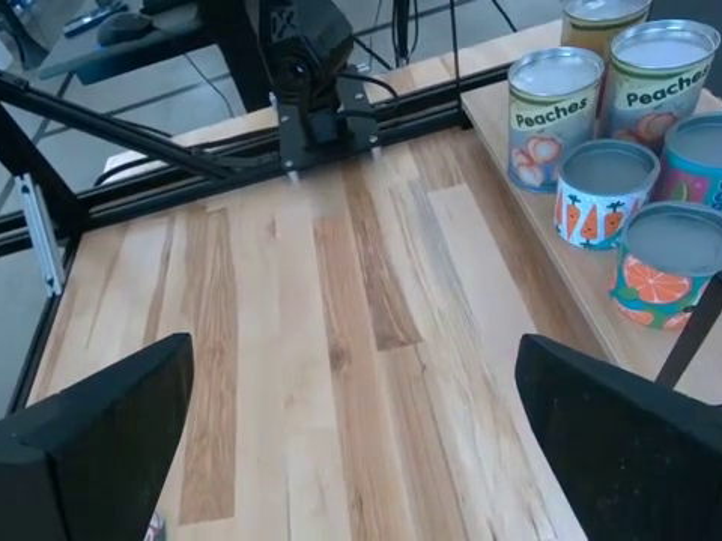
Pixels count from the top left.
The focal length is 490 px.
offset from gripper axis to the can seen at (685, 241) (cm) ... right: 22.5 / down: 3.2
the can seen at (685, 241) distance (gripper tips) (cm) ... 30.2
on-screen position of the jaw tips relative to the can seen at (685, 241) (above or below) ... below
